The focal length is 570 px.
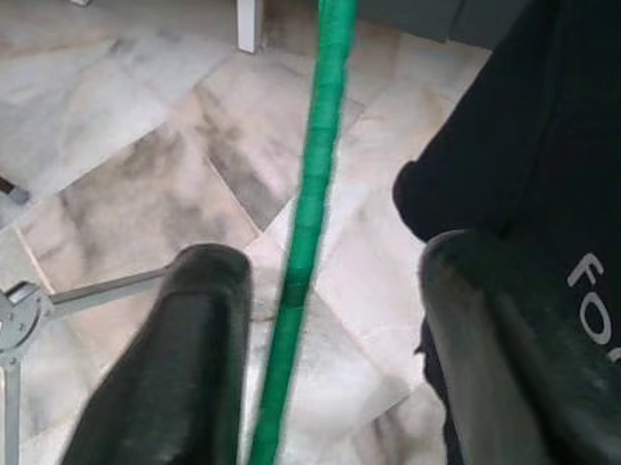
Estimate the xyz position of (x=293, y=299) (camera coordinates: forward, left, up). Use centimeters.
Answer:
(10.0, 0.3, -1.2)

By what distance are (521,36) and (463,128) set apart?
73 mm

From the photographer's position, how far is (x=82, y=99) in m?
1.055

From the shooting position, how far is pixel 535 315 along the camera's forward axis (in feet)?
0.231

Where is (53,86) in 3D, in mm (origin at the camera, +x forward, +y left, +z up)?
(1066, 495, 282)

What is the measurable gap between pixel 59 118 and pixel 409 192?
835 millimetres

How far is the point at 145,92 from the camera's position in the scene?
1079 mm

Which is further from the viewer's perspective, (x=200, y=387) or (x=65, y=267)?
(x=65, y=267)

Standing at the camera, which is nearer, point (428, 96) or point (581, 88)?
point (581, 88)

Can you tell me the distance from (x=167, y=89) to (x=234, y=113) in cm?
14.4

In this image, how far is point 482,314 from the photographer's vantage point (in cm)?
7.5

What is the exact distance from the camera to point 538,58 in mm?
274

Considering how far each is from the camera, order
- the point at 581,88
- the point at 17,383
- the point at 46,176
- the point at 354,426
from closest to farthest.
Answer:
the point at 581,88
the point at 17,383
the point at 354,426
the point at 46,176

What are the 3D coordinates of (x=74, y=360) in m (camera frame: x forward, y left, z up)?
(0.818, 0.348, -0.189)

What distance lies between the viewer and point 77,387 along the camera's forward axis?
2.626 feet

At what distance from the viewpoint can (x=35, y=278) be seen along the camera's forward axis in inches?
34.35

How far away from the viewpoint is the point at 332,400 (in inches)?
32.18

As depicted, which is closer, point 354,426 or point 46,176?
point 354,426

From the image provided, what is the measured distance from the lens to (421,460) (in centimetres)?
78.7

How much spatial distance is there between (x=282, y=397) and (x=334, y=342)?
773 mm

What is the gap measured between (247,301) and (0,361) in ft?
1.765

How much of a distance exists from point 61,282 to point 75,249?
6.0 cm

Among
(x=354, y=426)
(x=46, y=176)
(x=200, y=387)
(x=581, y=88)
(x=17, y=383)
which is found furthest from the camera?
(x=46, y=176)
